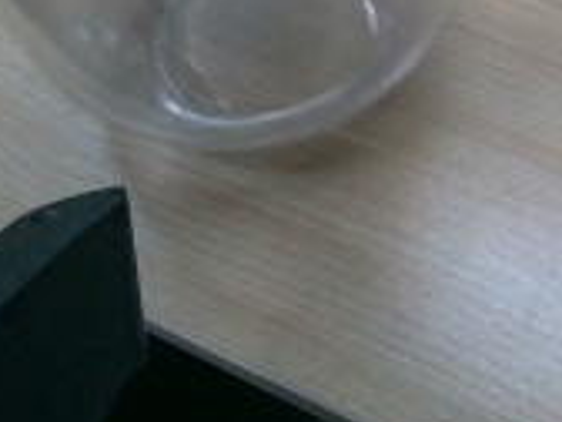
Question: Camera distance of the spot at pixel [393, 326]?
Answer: approximately 12 centimetres

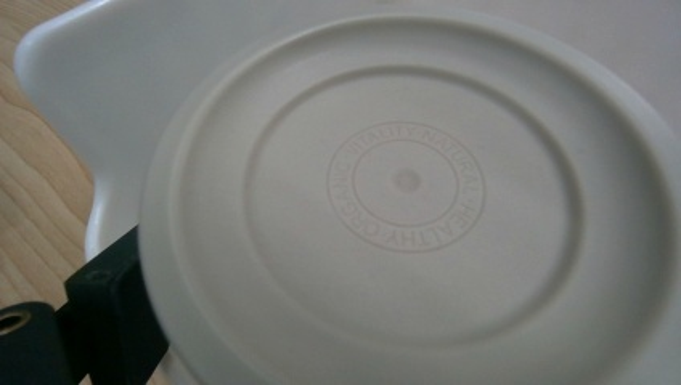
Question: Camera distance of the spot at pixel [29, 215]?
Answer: approximately 16 centimetres

